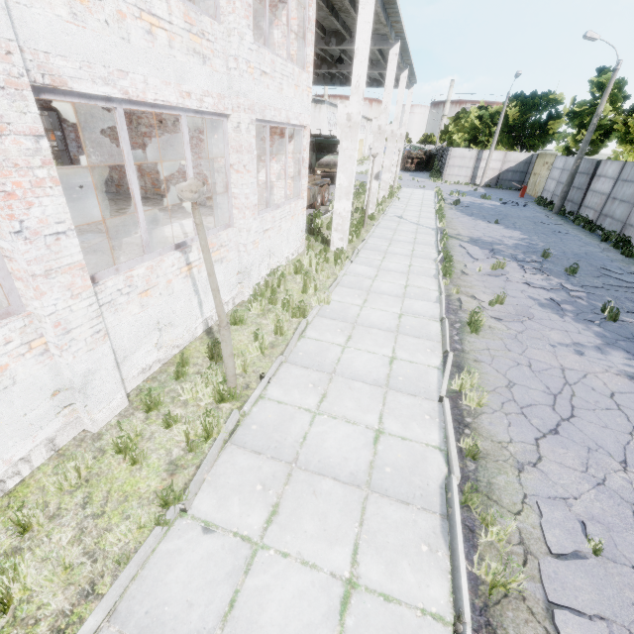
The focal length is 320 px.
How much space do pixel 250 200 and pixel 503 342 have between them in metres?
6.68

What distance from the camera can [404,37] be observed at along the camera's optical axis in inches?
568

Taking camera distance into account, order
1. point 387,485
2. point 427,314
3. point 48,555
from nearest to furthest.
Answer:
point 48,555 < point 387,485 < point 427,314

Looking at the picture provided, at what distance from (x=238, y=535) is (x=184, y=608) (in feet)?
2.39

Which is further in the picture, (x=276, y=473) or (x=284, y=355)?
(x=284, y=355)

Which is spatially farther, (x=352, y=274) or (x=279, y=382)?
(x=352, y=274)

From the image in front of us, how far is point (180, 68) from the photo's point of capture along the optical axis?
4.85 meters

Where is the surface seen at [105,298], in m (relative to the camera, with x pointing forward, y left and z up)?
(4.43, 2.95, 0.26)

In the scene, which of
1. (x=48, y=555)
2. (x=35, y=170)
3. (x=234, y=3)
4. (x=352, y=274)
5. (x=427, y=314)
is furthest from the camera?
(x=352, y=274)

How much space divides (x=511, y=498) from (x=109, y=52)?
7.40 m

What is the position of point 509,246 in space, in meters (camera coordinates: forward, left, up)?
(14.70, -8.94, 3.29)

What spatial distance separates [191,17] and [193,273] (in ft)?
13.1

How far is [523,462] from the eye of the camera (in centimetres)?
453

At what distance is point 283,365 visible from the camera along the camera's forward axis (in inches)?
239

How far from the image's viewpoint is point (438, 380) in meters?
5.96

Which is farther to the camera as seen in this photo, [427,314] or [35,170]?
[427,314]

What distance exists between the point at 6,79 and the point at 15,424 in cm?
352

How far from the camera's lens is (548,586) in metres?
3.21

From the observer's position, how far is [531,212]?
23312 millimetres

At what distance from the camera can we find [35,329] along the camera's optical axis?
364cm

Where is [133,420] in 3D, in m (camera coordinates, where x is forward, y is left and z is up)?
(4.71, 2.73, -1.54)

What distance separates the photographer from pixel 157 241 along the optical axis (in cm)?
824

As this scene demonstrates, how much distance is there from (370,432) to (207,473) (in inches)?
92.7
